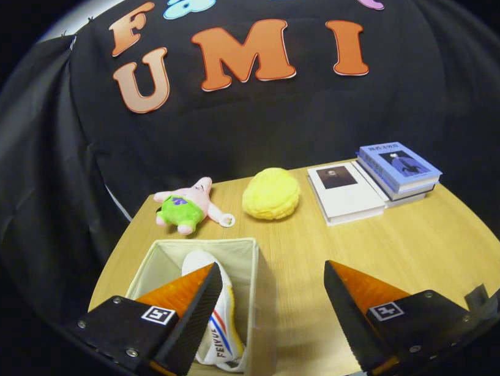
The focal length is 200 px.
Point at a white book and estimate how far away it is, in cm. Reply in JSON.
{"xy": [346, 192], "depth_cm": 53.3}
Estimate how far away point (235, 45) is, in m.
0.560
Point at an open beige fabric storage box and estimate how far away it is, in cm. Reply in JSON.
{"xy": [241, 248], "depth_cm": 26.4}
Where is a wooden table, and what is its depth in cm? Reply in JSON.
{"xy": [425, 242], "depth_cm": 35.1}
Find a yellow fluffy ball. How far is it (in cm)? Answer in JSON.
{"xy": [271, 194], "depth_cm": 48.6}
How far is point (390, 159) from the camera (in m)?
0.530
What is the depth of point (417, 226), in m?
0.405
